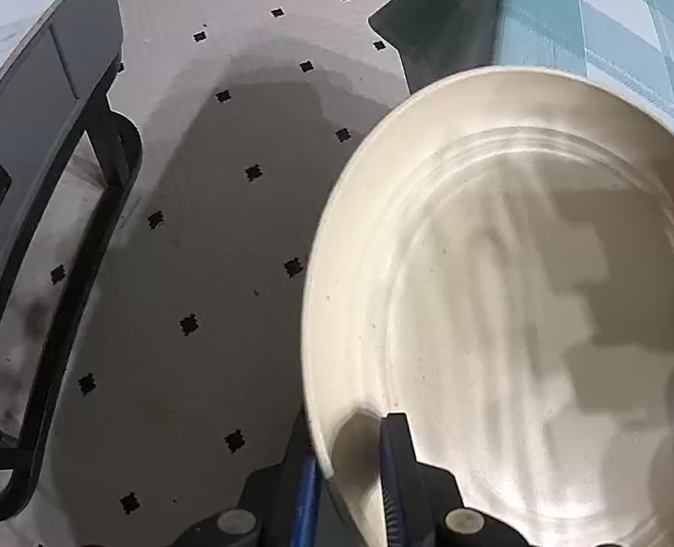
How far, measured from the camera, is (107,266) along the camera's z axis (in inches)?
22.16

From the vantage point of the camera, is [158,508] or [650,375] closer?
[650,375]

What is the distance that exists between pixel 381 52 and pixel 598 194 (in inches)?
28.32

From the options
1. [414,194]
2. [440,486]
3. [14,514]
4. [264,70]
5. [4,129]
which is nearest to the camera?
[440,486]

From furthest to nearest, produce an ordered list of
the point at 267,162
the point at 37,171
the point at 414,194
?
the point at 267,162 > the point at 37,171 > the point at 414,194

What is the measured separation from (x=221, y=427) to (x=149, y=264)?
0.724ft

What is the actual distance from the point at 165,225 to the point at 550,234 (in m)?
0.531

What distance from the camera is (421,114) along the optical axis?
0.459ft

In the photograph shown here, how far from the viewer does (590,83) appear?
0.504 feet

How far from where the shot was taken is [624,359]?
0.149 m

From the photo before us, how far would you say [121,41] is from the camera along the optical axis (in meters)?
0.435

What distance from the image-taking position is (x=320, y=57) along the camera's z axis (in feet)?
2.470

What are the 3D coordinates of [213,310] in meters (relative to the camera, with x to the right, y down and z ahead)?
(-0.149, 0.043, 0.571)

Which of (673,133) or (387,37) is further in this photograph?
(387,37)

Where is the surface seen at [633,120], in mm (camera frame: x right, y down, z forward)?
(116, -62, 158)

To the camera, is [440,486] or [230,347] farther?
[230,347]

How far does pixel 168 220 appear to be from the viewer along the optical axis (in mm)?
600

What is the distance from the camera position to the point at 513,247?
0.506ft

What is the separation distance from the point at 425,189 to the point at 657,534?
14.7 cm

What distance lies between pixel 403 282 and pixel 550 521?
9.0 cm

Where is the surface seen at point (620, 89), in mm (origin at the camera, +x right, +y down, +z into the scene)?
(157, -106, 224)

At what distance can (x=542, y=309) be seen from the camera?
0.492 feet

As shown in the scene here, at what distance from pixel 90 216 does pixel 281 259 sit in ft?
0.870
